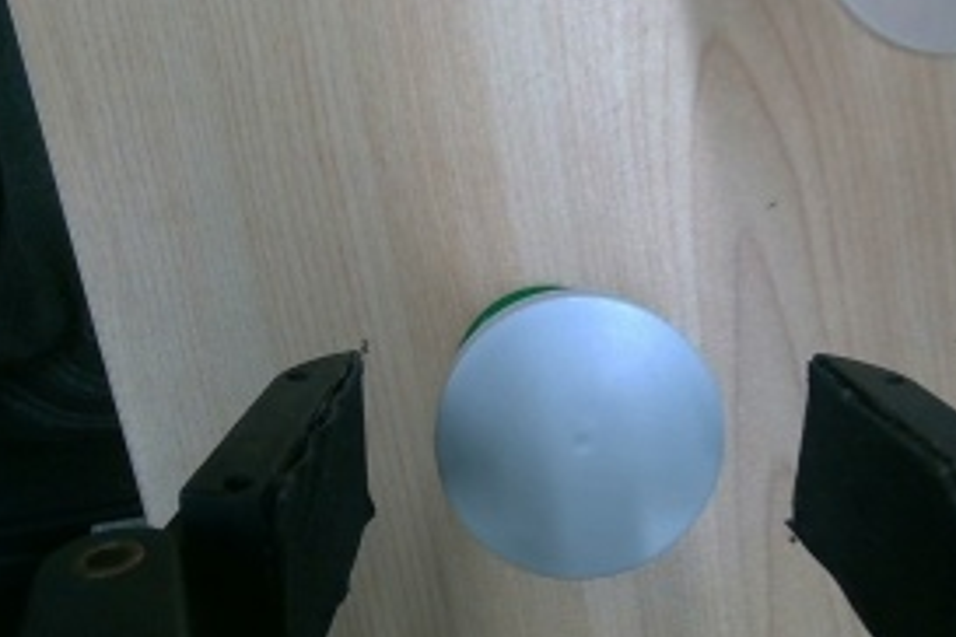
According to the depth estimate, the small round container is 0.103 metres from the camera.
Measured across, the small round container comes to 0.039 metres.
